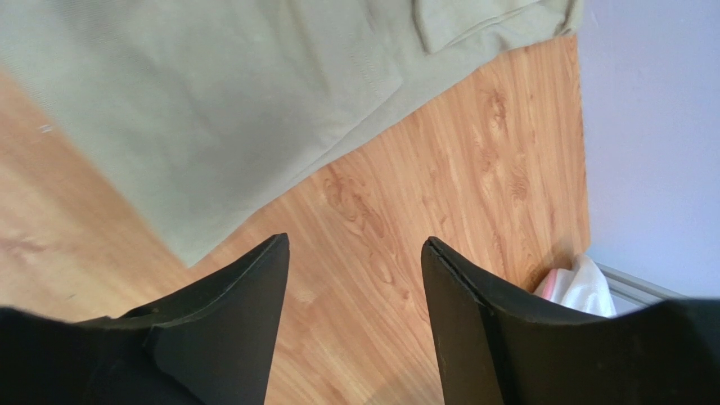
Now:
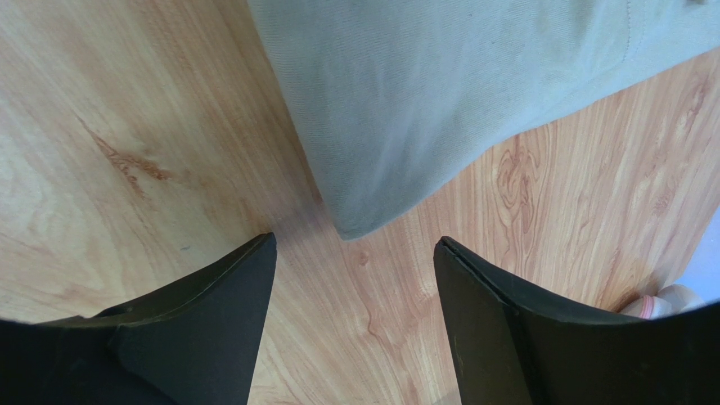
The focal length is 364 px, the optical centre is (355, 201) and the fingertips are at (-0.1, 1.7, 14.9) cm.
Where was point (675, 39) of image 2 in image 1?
[428, 77]
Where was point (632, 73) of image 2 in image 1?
[405, 105]
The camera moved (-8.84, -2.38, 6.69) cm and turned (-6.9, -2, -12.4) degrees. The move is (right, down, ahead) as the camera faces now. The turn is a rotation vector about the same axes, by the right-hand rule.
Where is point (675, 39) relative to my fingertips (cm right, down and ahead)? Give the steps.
Same point in image 1: (428, 77)
Lens distortion: small
Corrected for the turn = (428, 77) rotated by (6.9, 2, 12.4) degrees = (476, 46)
Parallax in x = 476 - 675 = -199 px
Pixels from centre = 476 - 355 = 121 px
Depth = (focal length × move right - pixels from centre × move ahead) / parallax = (364 × (-8.84) - 121 × 6.69) / (-199) = (-3217.76 - 809.49) / (-199) = -4027.25 / (-199) = 20.2 cm
Right of the camera ≈ 18.0 cm
Down from the camera ≈ -9.2 cm
From the fingertips = (right, down, depth) - fingertips = (18.0, -9.2, 20.2) - (-0.1, 1.7, 14.9) = (18.1, -10.9, 5.3) cm
Between the fingers? no
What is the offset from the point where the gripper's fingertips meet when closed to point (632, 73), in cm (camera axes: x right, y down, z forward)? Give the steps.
Same point in image 1: (405, 105)
Lens distortion: small
Corrected for the turn = (405, 105) rotated by (6.9, 2, 12.4) degrees = (445, 71)
Parallax in x = 445 - 632 = -187 px
Pixels from centre = 445 - 355 = 90 px
Depth = (focal length × move right - pixels from centre × move ahead) / parallax = (364 × (-8.84) - 90 × 6.69) / (-187) = (-3217.76 - 602.1) / (-187) = -3819.86 / (-187) = 20.4 cm
Right of the camera ≈ 15.8 cm
Down from the camera ≈ -7.2 cm
From the fingertips = (right, down, depth) - fingertips = (15.8, -7.2, 20.4) - (-0.1, 1.7, 14.9) = (15.9, -8.9, 5.5) cm
Between the fingers? no
